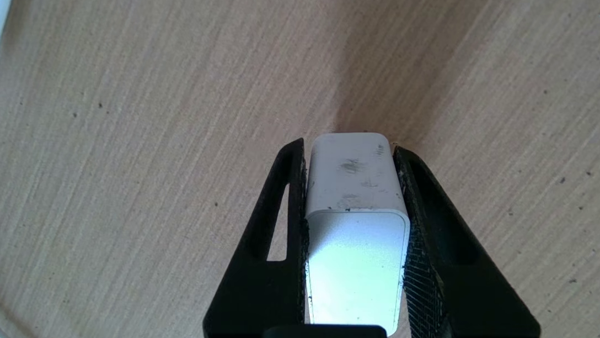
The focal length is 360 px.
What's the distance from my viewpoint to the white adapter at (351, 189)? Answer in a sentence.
From the lens, the white adapter at (351, 189) is about 4.1 in away.
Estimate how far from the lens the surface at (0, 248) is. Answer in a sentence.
The distance from the camera to the surface at (0, 248) comes out to 7.4 in.
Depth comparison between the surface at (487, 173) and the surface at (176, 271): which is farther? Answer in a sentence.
Ranking the surface at (487, 173) and the surface at (176, 271) by depth, the farther comes out as the surface at (176, 271).
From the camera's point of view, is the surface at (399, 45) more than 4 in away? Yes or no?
yes
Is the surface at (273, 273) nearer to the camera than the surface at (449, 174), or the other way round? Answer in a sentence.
Between the surface at (449, 174) and the surface at (273, 273), the lens is nearest to the surface at (273, 273).
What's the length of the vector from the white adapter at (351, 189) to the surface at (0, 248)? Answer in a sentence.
distance from the white adapter at (351, 189) to the surface at (0, 248) is roughly 7.5 in
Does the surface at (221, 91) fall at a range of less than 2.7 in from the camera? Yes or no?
no
